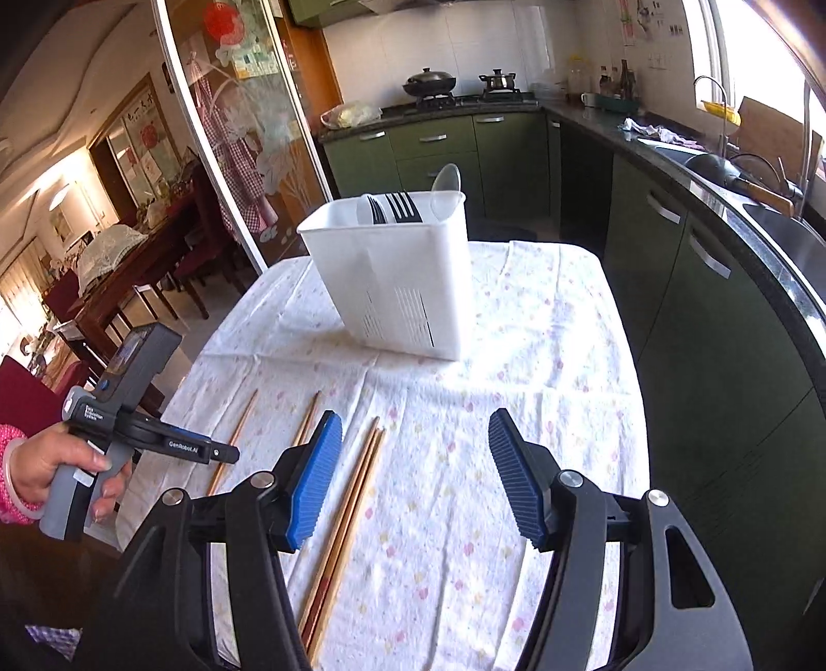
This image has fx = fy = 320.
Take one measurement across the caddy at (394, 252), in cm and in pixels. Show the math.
Real span ≈ 17.2 cm
Edge pixels: (376, 193), (426, 357)
Span in the image = sqrt((426 - 376)^2 + (357 - 193)^2) = 171 px
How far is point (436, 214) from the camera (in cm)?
26.2
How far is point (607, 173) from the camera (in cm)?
73.8
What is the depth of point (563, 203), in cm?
136.9
